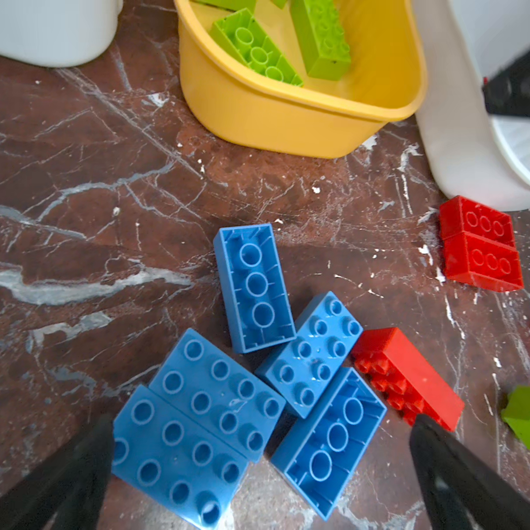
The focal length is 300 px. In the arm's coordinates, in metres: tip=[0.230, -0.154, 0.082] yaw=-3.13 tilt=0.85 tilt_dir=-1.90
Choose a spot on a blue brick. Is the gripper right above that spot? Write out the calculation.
Blue brick: pixel (317, 457)
Spot straight below the gripper: (218, 413)
Gap right in the picture ≈ 0.055 m
Gap up in the picture ≈ -0.023 m
Picture right, in the arm's axes = (cos(yaw), sin(yaw)) = (cos(-3.13), sin(-3.13)) = (-1.000, -0.012)
Picture up, in the arm's axes = (-sin(yaw), cos(yaw)) = (0.012, -1.000)
Move = gap right × picture right + gap up × picture up = 0.055 × (-1.000, -0.012) + (-0.023) × (0.012, -1.000) = (-0.055, 0.022) m
Target = tip + move = (0.230, -0.154) + (-0.055, 0.022) = (0.175, -0.132) m
Distance to move = √((-0.055)² + 0.022²) = 0.059 m
Lined up (within 0.02 m)? 0.059 ≥ 0.02, so no
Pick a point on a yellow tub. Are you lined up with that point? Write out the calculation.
Yellow tub: pixel (320, 118)
Spot straight below the gripper: (218, 413)
Gap right in the picture ≈ 0.048 m
Gap up in the picture ≈ 0.149 m
Picture right, in the arm's axes = (cos(yaw), sin(yaw)) = (cos(-3.13), sin(-3.13)) = (-1.000, -0.012)
Picture up, in the arm's axes = (-sin(yaw), cos(yaw)) = (0.012, -1.000)
Move = gap right × picture right + gap up × picture up = 0.048 × (-1.000, -0.012) + 0.149 × (0.012, -1.000) = (-0.046, -0.150) m
Target = tip + move = (0.230, -0.154) + (-0.046, -0.150) = (0.184, -0.304) m
Distance to move = √((-0.046)² + (-0.150)²) = 0.157 m
Lined up (within 0.02 m)? 0.157 ≥ 0.02, so no
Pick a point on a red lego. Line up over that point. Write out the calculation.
Red lego: pixel (388, 357)
Spot straight below the gripper: (218, 413)
Gap right in the picture ≈ 0.097 m
Gap up in the picture ≈ 0.024 m
Picture right, in the arm's axes = (cos(yaw), sin(yaw)) = (cos(-3.13), sin(-3.13)) = (-1.000, -0.012)
Picture up, in the arm's axes = (-sin(yaw), cos(yaw)) = (0.012, -1.000)
Move = gap right × picture right + gap up × picture up = 0.097 × (-1.000, -0.012) + 0.024 × (0.012, -1.000) = (-0.097, -0.025) m
Target = tip + move = (0.230, -0.154) + (-0.097, -0.025) = (0.133, -0.179) m
Distance to move = √((-0.097)² + (-0.025)²) = 0.100 m
Lined up already (within 0.02 m)? 0.100 ≥ 0.02, so no
